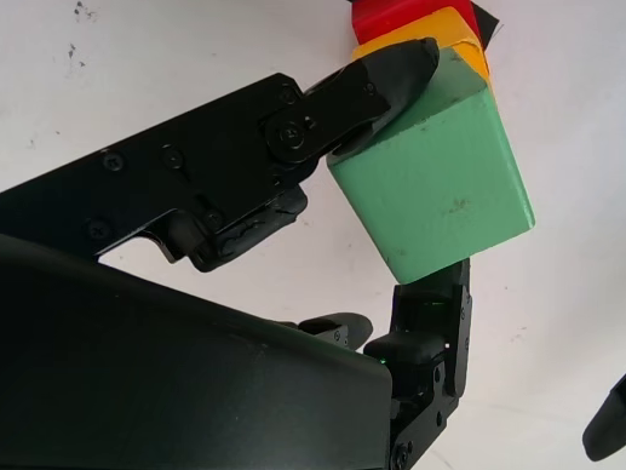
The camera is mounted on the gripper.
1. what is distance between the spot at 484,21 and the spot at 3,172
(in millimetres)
303mm
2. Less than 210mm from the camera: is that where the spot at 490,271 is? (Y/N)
N
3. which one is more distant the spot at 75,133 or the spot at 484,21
the spot at 75,133
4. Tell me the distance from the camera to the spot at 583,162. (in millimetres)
282mm
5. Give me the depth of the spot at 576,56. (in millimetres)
244mm
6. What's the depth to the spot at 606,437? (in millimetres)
256mm
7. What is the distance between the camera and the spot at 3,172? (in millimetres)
318mm
